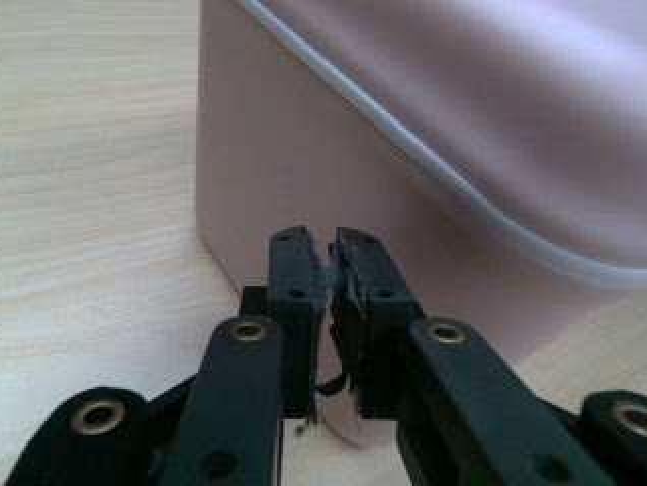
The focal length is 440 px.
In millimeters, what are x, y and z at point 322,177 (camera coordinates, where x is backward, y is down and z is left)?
(-109, -16, 0)

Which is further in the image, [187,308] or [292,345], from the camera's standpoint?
[187,308]

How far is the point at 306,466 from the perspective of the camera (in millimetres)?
166

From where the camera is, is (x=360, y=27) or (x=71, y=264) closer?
(x=360, y=27)

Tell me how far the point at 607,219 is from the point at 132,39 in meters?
0.353

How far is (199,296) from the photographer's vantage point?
201 millimetres

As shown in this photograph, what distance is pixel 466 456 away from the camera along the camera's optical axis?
0.178 ft

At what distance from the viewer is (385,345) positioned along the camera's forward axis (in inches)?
3.06

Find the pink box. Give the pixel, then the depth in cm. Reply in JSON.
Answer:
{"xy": [466, 152], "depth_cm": 7.7}

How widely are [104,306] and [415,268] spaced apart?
14.8 centimetres

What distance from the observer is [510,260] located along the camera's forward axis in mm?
79

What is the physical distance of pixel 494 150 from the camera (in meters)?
0.075

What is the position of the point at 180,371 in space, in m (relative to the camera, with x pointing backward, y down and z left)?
(-0.177, 0.053, 0.059)

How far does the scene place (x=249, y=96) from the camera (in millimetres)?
127

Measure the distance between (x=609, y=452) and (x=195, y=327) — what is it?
16.3 cm

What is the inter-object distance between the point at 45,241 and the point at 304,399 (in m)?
0.179

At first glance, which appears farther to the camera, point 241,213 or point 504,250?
point 241,213

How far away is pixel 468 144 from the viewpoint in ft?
0.252
